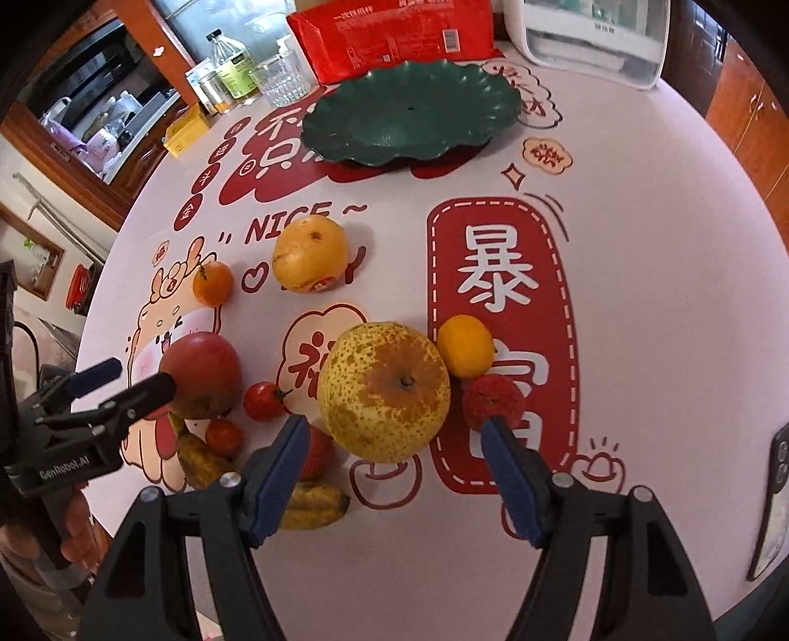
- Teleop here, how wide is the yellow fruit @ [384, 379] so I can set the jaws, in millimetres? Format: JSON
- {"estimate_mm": 62}
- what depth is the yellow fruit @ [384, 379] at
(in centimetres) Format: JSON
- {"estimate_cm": 12.8}
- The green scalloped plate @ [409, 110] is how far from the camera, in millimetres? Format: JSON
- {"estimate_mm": 262}
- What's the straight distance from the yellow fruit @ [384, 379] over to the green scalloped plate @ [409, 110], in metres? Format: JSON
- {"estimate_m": 0.302}
